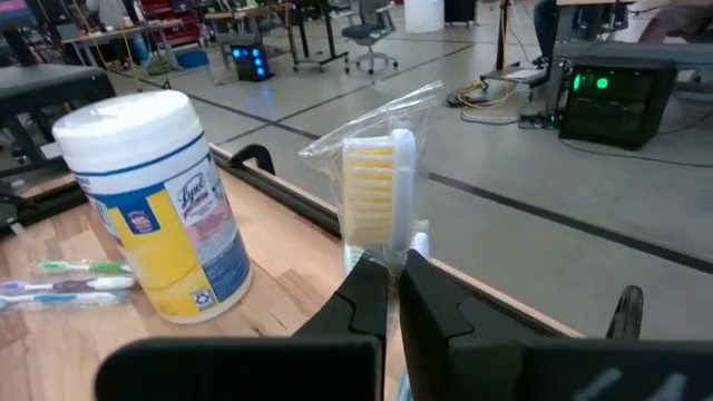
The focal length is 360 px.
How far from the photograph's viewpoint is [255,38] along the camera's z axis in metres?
4.774

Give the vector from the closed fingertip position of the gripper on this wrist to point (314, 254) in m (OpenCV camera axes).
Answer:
(-0.062, 0.046, 0.337)

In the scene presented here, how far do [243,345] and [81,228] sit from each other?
26.53 inches

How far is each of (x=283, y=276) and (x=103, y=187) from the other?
20.4 centimetres

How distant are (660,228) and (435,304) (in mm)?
2124

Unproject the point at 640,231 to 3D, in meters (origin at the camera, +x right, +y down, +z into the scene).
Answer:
(1.318, 0.135, 1.669)

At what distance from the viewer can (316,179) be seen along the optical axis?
2443 mm

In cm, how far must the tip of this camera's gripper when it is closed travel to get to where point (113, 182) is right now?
26.4

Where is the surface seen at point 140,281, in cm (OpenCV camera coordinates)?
(-20.7, 7.6, 34.7)

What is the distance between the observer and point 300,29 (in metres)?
5.150

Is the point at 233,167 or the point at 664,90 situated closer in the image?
the point at 233,167

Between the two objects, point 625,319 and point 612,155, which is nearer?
point 625,319

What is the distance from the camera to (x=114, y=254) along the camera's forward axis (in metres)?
0.495

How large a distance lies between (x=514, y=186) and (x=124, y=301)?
2.084m

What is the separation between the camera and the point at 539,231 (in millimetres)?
1748

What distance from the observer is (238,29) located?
5366 mm

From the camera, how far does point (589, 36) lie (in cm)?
256.7

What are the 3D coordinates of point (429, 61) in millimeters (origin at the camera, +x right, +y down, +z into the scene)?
(962, -1846, 4757)

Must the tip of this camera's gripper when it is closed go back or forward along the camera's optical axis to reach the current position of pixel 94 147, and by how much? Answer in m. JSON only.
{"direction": "forward", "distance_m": 0.158}

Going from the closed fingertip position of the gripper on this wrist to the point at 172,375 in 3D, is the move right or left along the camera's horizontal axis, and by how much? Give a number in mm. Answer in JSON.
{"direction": "left", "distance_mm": 29}

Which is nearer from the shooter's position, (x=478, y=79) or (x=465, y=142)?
(x=465, y=142)

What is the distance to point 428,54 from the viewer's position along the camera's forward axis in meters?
5.085

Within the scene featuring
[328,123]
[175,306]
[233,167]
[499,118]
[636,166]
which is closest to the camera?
[175,306]

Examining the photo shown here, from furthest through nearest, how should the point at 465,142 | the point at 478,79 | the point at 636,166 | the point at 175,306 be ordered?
the point at 478,79
the point at 465,142
the point at 636,166
the point at 175,306

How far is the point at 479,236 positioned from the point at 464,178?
0.581 metres

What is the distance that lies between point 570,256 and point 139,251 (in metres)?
1.707

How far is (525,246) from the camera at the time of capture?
65.63 inches
